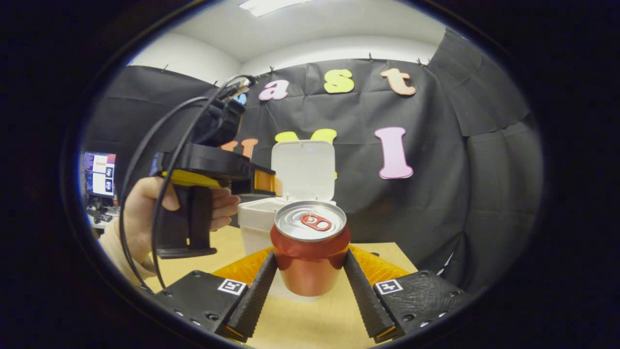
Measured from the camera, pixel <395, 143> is 0.654 metres away.
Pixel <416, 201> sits 0.612 metres from the camera.
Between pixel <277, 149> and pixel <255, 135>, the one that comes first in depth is pixel <277, 149>.
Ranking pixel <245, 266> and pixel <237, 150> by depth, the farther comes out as pixel <237, 150>.
